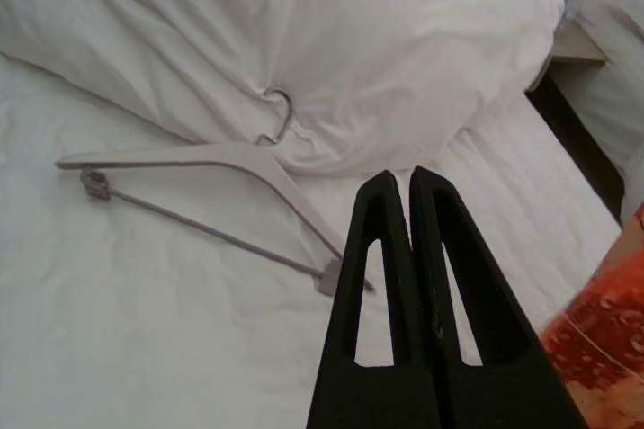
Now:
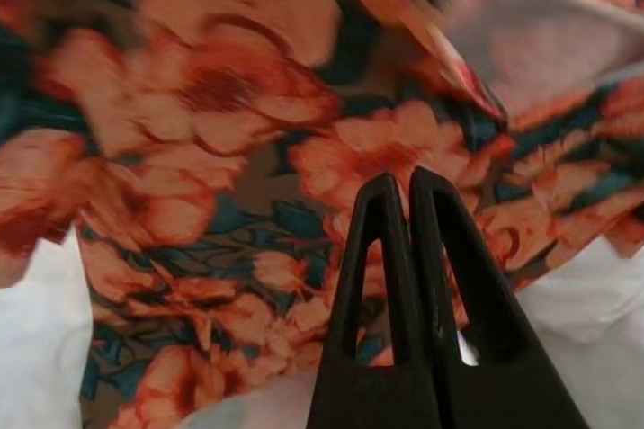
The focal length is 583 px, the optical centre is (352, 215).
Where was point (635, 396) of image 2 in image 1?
out of view
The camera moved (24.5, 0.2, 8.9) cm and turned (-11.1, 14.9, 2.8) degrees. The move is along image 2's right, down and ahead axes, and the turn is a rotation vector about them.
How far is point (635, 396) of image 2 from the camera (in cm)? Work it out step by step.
Same point in image 1: out of view, so can't triangulate
Depth by eye ~ 113.1 cm
